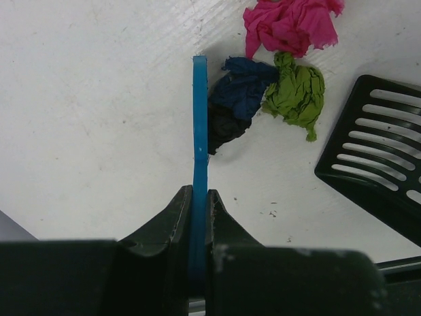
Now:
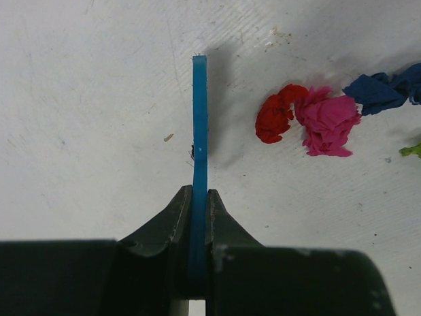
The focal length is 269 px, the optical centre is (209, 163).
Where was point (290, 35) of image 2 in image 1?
out of view
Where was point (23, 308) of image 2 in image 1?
on the gripper
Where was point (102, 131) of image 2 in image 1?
out of view
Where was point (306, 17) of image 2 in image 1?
out of view
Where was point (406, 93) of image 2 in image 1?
out of view
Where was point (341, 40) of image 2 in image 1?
out of view
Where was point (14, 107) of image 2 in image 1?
out of view
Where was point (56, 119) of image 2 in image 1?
out of view
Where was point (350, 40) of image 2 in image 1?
out of view
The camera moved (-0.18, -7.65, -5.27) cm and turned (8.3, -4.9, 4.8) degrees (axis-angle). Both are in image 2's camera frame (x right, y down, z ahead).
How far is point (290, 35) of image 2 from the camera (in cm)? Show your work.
In image 1: out of view, so can't triangulate
Depth ≈ 18.6 cm
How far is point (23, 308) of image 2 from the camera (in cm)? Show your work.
In image 1: it moves with the camera, so can't triangulate
Depth ≈ 3.0 cm
